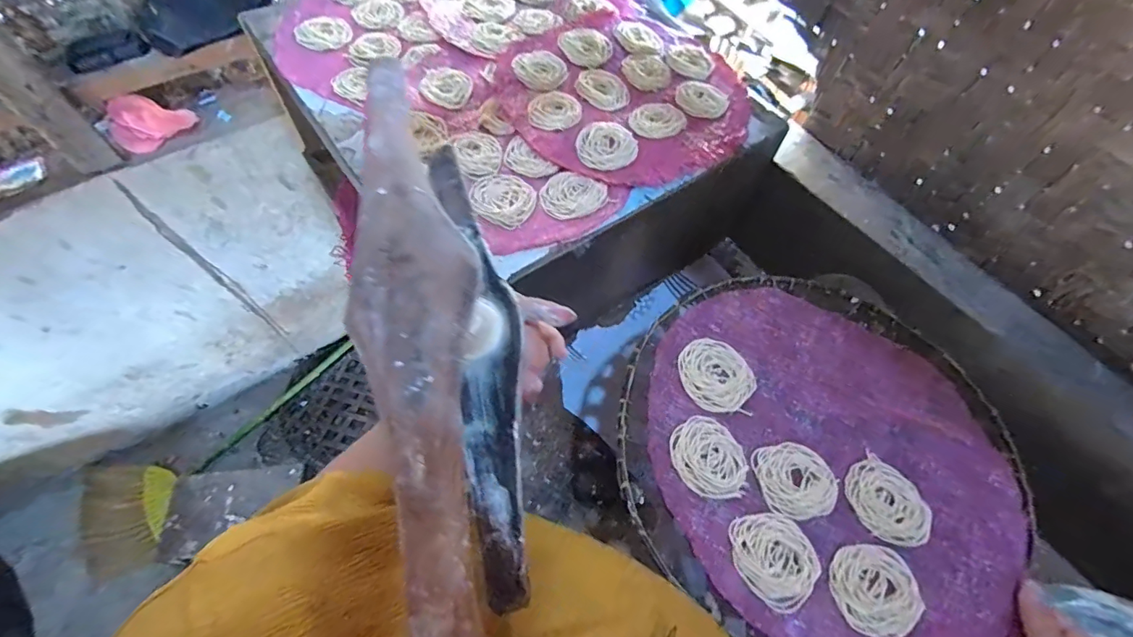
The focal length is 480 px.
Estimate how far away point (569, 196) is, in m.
0.559
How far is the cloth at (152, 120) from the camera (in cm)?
82.3
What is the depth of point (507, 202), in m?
0.541
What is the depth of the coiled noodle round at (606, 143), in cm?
59.7
